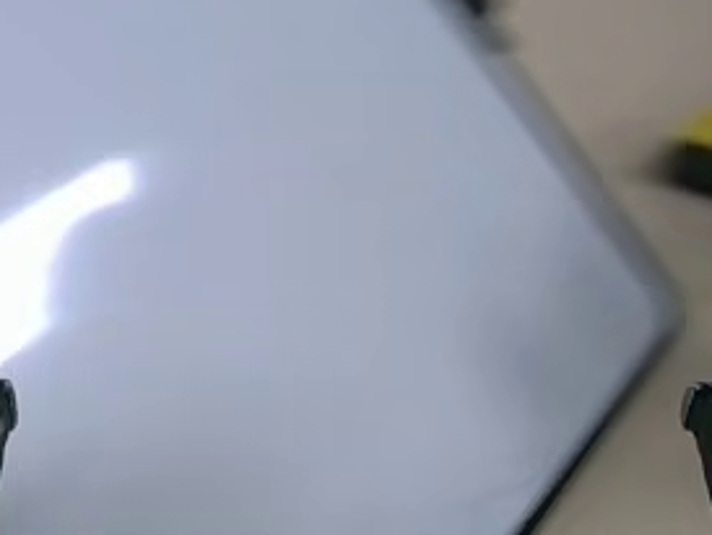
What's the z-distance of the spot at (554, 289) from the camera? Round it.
About 27 centimetres
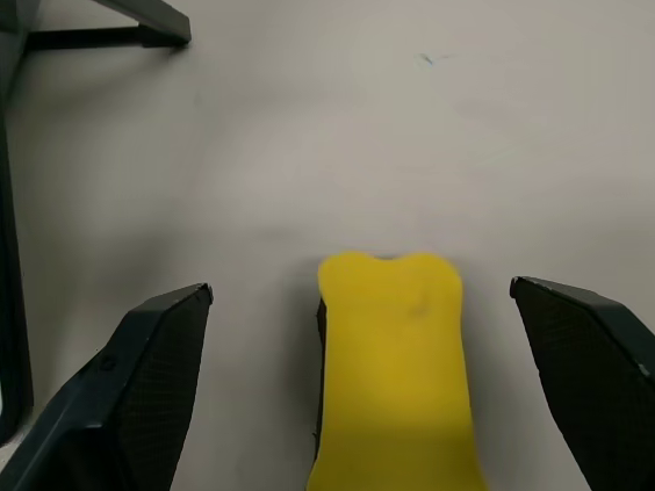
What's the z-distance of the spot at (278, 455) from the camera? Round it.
About 11 centimetres
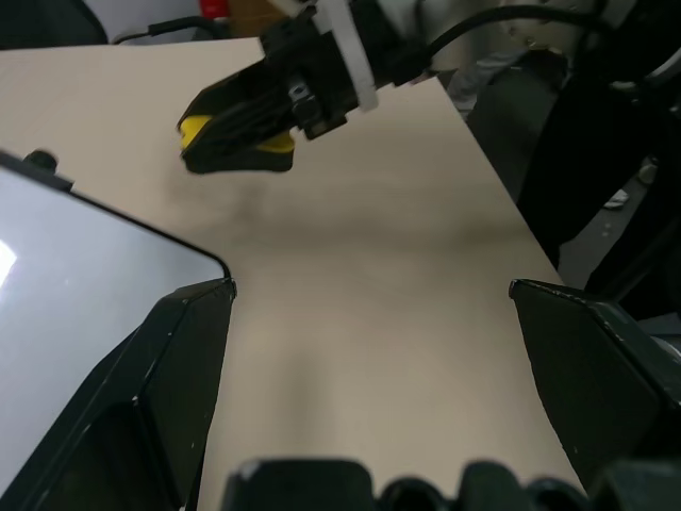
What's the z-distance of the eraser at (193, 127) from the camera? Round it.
About 24 centimetres
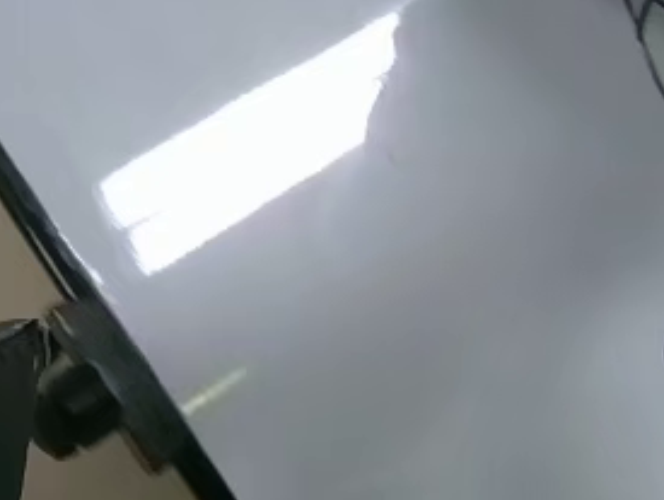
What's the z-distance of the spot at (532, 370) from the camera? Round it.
About 19 centimetres
